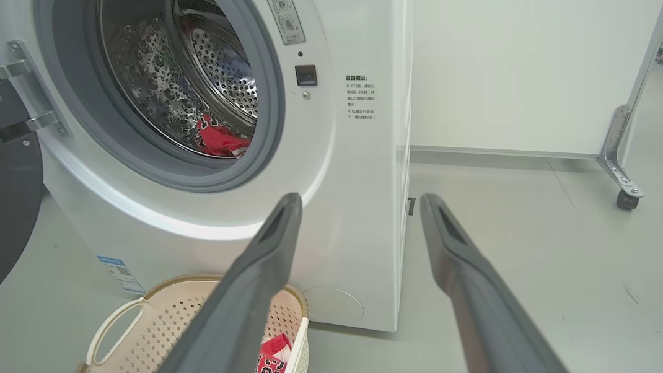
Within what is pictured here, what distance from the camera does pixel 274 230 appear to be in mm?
88

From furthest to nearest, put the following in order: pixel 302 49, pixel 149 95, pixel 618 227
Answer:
pixel 618 227
pixel 149 95
pixel 302 49

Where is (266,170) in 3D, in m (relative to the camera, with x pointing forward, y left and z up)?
(0.398, 0.083, 0.022)

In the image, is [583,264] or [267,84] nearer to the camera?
[267,84]

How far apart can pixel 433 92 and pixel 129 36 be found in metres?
0.712

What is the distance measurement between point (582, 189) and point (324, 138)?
859 millimetres

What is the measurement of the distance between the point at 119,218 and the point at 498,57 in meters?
0.887

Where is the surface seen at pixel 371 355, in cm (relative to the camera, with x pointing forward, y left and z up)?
(51.5, -6.7, -28.1)

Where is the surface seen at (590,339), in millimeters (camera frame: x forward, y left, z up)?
(491, -441, -262)

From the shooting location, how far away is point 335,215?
1.274 feet

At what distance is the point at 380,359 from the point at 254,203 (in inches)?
12.97

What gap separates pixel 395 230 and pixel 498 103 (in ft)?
2.090

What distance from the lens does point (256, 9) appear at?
284mm

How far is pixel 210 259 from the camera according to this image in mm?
508

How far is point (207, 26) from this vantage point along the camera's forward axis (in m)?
0.644

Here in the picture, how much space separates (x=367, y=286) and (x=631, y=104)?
0.843 m

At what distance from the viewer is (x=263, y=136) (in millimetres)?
361

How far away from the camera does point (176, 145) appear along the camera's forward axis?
51.0 centimetres

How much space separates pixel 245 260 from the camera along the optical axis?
0.076m

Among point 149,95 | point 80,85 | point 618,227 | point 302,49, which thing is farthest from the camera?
point 618,227

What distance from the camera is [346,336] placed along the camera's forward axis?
0.546 m

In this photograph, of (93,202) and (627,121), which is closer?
(93,202)
